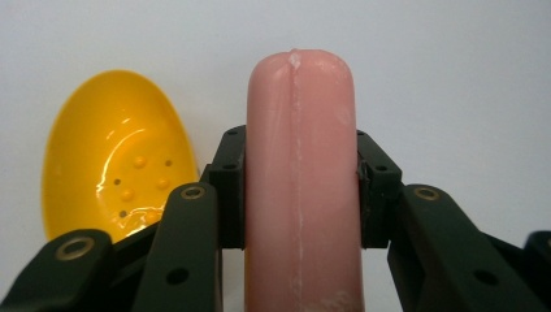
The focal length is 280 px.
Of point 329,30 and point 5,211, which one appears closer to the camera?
point 5,211

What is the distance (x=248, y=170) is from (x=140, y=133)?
0.116 meters

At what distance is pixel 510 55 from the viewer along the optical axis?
0.831ft

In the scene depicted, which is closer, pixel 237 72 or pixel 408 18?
pixel 237 72

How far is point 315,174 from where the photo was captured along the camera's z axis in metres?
0.079

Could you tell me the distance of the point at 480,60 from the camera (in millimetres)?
250

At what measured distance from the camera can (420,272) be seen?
0.220 feet

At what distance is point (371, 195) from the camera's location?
0.260 feet

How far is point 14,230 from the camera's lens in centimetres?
17.5

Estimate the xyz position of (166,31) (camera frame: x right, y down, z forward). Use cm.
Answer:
(-9.4, -10.7, 24.2)

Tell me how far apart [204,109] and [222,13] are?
101 millimetres

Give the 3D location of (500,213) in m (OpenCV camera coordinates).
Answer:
(0.161, 0.041, 0.200)

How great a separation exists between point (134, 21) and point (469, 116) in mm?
294

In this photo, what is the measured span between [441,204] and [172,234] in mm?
65

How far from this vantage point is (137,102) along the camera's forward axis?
0.168 m

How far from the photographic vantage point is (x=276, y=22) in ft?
0.835

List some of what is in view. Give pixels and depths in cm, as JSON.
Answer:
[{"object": "glossy yellow spoon-like shell", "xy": [118, 148], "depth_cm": 16.9}]

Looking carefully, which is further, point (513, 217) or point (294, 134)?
point (513, 217)
